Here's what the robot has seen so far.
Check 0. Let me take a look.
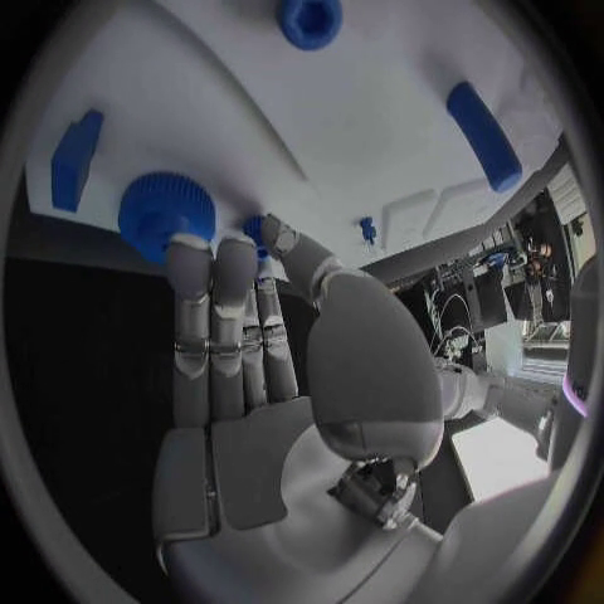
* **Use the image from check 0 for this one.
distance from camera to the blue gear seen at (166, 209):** 65 millimeters.
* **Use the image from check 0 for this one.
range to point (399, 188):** 112 millimeters.
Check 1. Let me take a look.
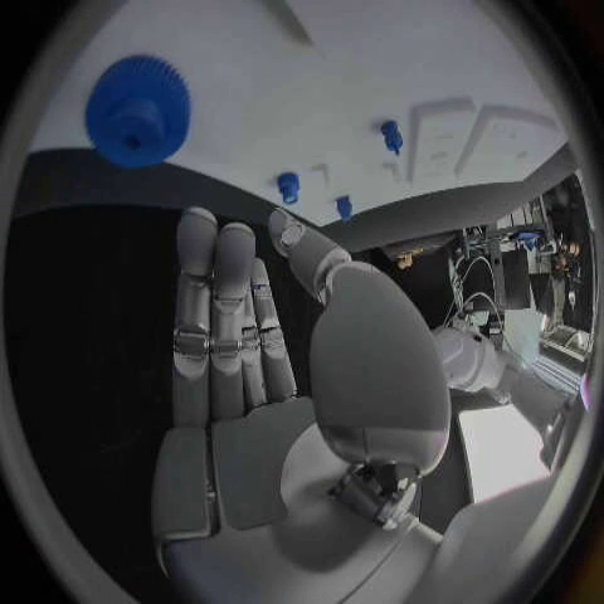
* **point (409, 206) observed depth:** 258 millimeters.
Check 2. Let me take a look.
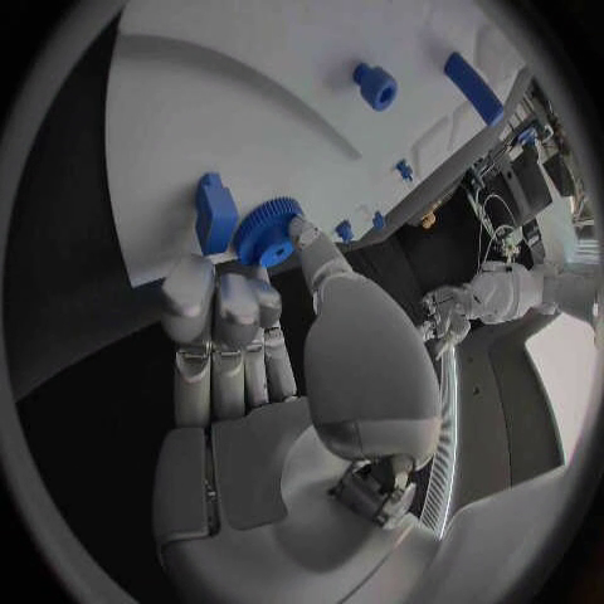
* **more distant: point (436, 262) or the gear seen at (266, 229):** Point (436, 262).
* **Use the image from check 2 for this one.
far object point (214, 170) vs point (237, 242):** Point (237, 242).
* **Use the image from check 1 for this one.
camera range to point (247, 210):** 209 millimeters.
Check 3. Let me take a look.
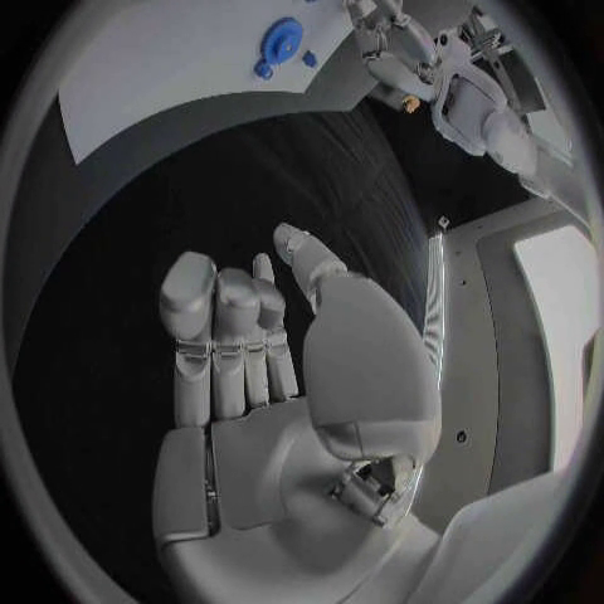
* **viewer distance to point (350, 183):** 1065 millimeters.
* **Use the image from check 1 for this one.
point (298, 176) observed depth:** 154 millimeters.
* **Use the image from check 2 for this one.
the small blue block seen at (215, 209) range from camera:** 60 millimeters.
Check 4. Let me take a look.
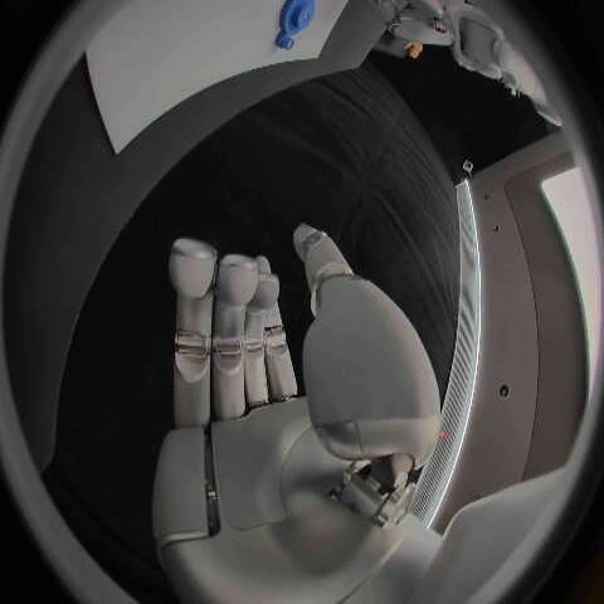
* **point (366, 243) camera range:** 824 millimeters.
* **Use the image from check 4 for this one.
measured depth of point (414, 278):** 968 millimeters.
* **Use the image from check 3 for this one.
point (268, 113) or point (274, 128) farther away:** Point (274, 128).
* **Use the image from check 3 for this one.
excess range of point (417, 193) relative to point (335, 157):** 1024 millimeters.
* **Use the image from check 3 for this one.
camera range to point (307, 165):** 849 millimeters.
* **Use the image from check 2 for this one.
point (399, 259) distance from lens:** 1906 millimeters.
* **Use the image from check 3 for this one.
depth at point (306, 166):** 843 millimeters.
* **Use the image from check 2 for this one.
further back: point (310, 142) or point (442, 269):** Point (442, 269).
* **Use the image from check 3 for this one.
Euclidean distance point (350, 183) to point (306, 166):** 402 millimeters.
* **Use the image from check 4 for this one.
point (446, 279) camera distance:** 1164 millimeters.
